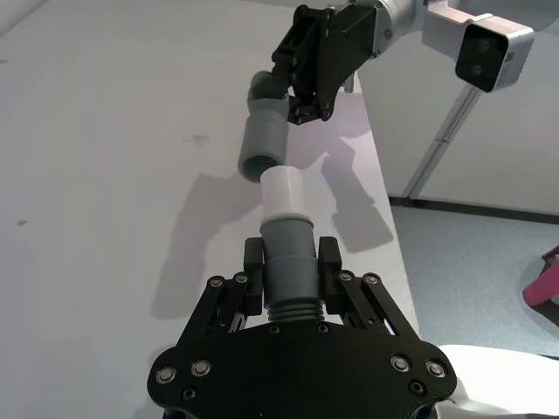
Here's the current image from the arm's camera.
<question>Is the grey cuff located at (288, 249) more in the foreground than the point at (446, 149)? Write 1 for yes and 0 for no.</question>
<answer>1</answer>
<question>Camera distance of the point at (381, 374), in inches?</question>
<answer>4.1 inches from the camera.</answer>
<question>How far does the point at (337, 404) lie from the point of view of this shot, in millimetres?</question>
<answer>Roughly 96 millimetres from the viewpoint.</answer>
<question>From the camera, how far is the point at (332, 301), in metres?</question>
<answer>Approximately 0.154 metres.</answer>
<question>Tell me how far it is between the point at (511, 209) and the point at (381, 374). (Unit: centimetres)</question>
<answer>It's about 152.3 centimetres.</answer>
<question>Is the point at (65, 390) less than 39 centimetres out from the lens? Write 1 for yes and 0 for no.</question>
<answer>1</answer>
